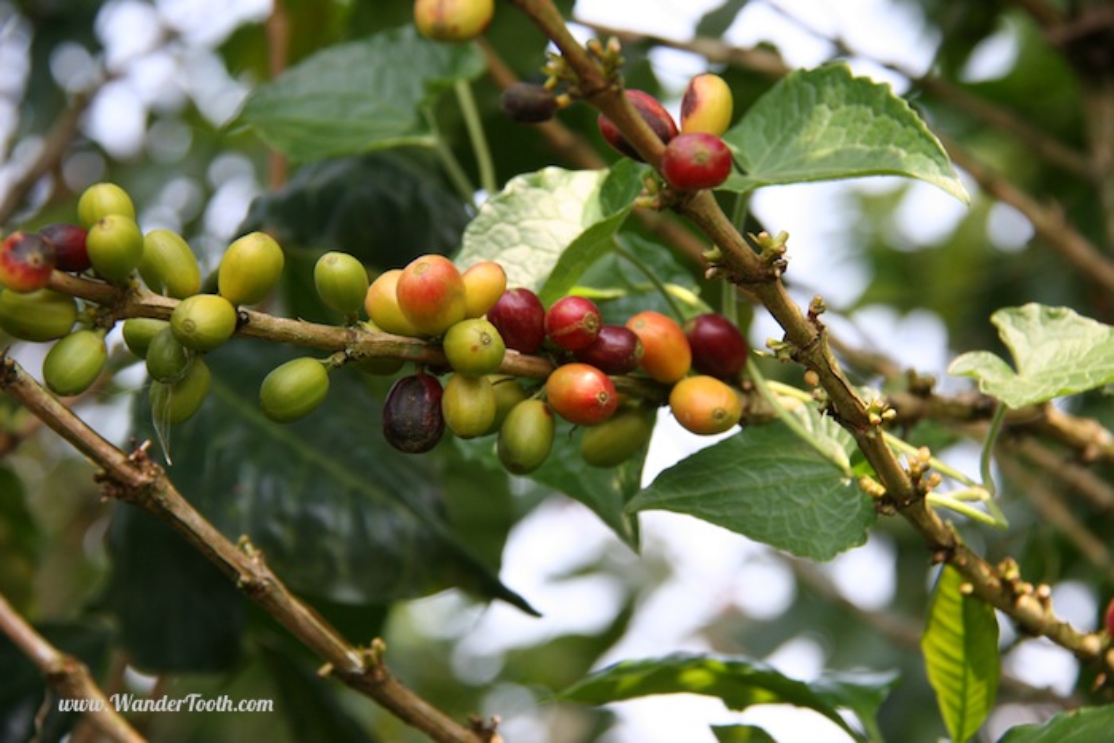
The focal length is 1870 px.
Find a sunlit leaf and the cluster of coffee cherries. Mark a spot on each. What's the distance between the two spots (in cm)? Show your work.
Sunlit leaf: pixel (834, 134), depth ≈ 36.0 cm
Cluster of coffee cherries: pixel (572, 376), depth ≈ 34.0 cm
Offset in the image plane ≈ 6.9 cm
Depth offset = 36.0 - 34.0 = 2.0 cm
Straight-line distance = √(offset in the image plane² + depth offset²) = √(6.9² + 2.0²) = 7.2 cm
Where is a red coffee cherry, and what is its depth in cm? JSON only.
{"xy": [648, 115], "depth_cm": 33.0}
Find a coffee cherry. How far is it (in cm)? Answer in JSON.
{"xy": [414, 414], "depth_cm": 33.6}
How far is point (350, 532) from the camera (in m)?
0.485
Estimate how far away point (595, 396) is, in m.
0.338
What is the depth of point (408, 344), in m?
0.333
